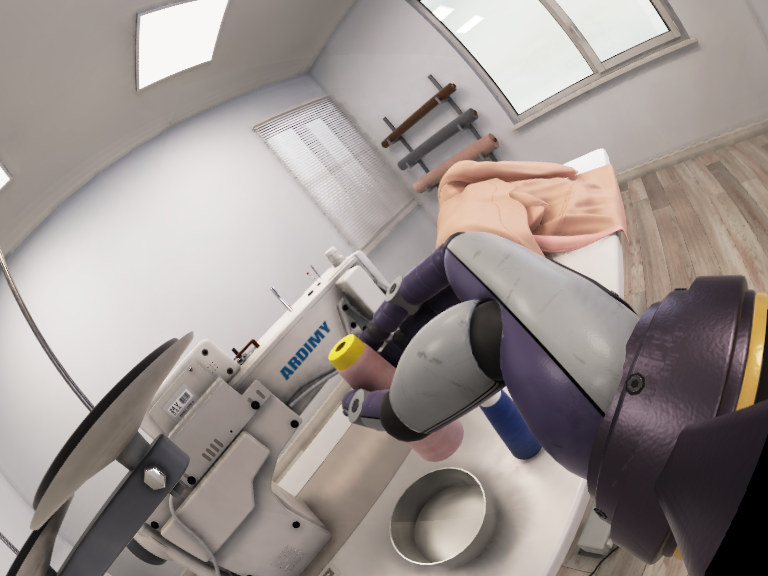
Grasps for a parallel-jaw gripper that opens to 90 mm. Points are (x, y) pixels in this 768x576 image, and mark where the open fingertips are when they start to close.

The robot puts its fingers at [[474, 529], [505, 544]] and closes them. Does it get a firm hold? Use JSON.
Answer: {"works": true}

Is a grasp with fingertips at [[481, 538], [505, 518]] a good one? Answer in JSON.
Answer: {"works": false, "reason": "finger_hits_object"}

